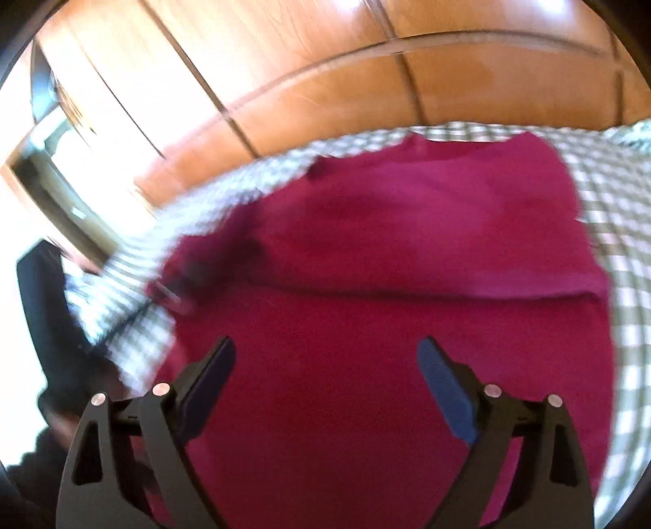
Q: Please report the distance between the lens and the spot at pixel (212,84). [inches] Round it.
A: about 15 inches
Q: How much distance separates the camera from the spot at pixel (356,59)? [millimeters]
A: about 283 millimeters
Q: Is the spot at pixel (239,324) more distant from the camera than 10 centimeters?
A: yep
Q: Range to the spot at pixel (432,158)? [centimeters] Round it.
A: about 22 centimeters
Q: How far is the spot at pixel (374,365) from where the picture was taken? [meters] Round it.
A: about 0.15 meters
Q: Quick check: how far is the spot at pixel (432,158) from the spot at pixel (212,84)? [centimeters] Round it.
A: about 49 centimeters
